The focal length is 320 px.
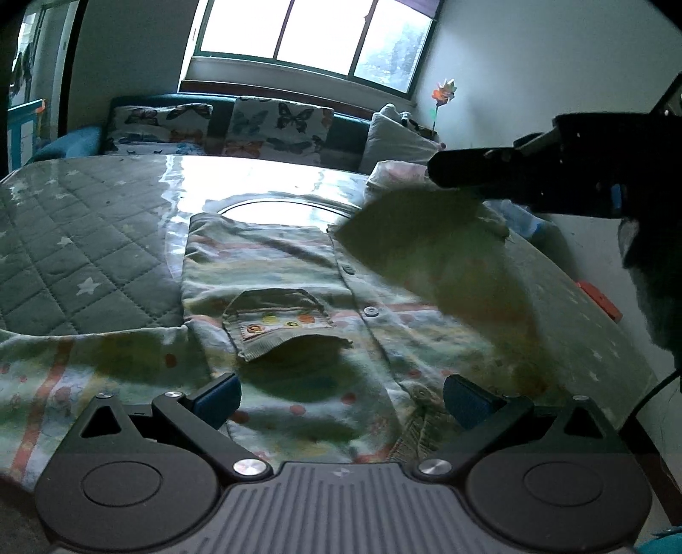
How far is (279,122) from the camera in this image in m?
1.630

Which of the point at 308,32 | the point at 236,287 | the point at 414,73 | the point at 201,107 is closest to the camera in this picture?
the point at 236,287

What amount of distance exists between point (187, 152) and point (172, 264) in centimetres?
151.4

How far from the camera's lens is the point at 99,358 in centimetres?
15.4

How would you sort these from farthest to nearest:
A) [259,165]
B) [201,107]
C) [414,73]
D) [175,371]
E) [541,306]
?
1. [414,73]
2. [201,107]
3. [259,165]
4. [541,306]
5. [175,371]

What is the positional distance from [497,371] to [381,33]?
318.5 centimetres

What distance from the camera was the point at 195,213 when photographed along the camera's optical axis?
0.351 m

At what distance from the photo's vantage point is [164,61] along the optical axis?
127.0 cm

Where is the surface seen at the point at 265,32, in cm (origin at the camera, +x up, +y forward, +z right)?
(222.8, 187.4, -64.3)

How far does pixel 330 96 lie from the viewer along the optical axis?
2320 mm

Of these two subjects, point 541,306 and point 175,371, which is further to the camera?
point 541,306

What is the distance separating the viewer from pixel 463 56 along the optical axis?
1.982 metres

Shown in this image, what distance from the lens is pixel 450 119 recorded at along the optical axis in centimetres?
225.5

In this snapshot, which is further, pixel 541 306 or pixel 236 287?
pixel 541 306

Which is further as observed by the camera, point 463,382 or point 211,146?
point 211,146

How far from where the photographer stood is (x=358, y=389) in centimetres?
19.1

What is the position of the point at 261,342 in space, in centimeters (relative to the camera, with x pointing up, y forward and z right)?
(-2.8, 20.1, -5.3)

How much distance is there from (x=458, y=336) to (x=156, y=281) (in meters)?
0.276

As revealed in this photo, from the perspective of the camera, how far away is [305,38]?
202.0 cm

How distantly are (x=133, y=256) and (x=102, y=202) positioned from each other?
0.528ft

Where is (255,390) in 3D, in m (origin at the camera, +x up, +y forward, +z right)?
(-0.052, 0.173, -0.051)

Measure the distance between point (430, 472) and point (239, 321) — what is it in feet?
0.612

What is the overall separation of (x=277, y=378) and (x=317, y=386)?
2.5 centimetres
